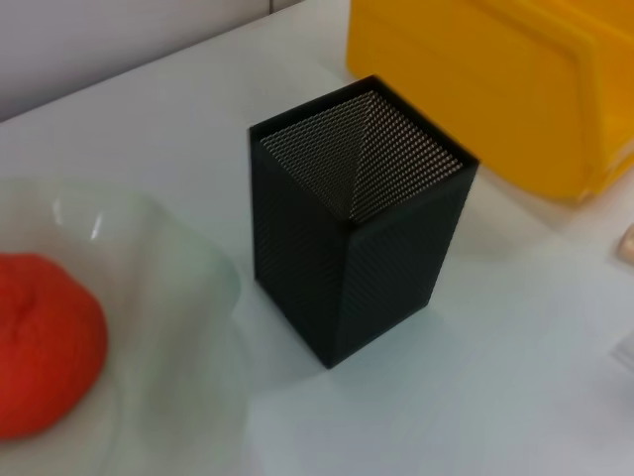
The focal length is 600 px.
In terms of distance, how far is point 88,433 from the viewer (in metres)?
0.28

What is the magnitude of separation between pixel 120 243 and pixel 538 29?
0.24 metres

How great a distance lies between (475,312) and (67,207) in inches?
8.93

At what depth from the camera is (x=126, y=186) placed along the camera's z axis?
384mm

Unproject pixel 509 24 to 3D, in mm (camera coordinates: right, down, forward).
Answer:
(109, -119, 333)

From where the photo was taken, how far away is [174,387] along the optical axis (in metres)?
0.29

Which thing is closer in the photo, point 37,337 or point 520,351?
point 37,337

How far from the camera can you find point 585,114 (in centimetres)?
32.3

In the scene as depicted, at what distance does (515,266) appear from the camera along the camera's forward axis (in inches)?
14.21

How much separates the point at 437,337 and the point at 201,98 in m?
0.24

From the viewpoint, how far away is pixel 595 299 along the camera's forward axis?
1.145ft

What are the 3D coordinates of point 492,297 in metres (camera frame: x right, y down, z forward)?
(0.104, 0.032, 0.346)

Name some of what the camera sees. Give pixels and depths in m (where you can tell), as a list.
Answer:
- pen holder [357, 219]
- fruit plate [169, 298]: 0.307 m
- trash can [495, 80]: 0.362 m

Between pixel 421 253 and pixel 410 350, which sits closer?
pixel 421 253

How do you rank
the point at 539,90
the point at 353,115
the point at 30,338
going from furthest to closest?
the point at 539,90
the point at 353,115
the point at 30,338

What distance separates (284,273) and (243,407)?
0.224 ft

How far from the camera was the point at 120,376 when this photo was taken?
11.84 inches

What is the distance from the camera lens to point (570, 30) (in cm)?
30.4
